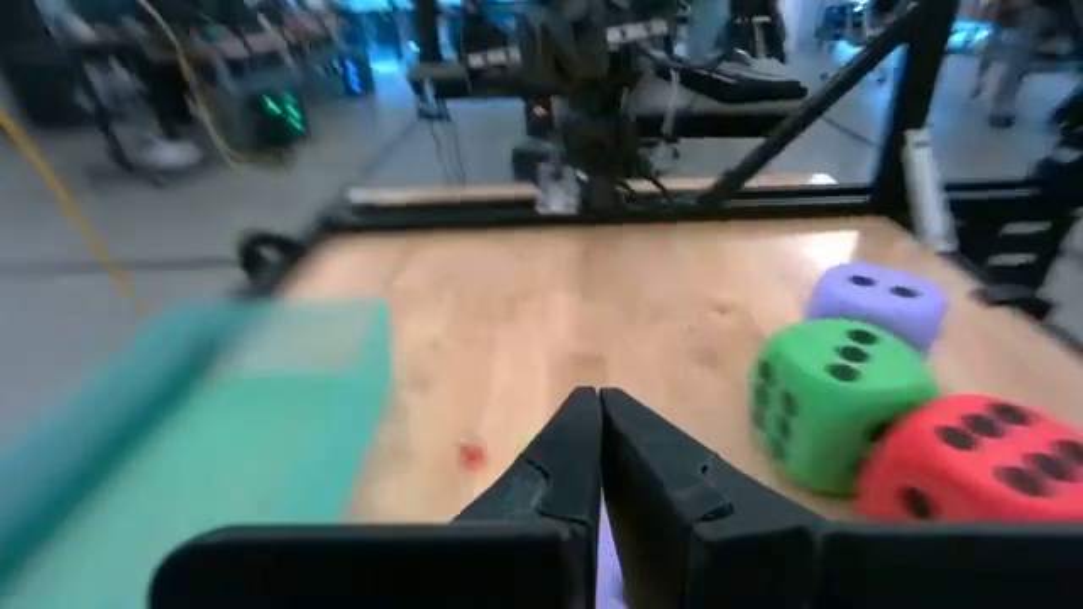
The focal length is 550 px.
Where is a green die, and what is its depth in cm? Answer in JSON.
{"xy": [840, 378], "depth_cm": 29.8}
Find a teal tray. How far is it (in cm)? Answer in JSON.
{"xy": [208, 438], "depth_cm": 39.0}
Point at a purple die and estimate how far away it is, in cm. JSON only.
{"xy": [867, 293], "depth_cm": 37.0}
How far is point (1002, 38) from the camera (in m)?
3.659
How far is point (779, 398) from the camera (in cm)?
32.7
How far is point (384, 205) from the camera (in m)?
0.758
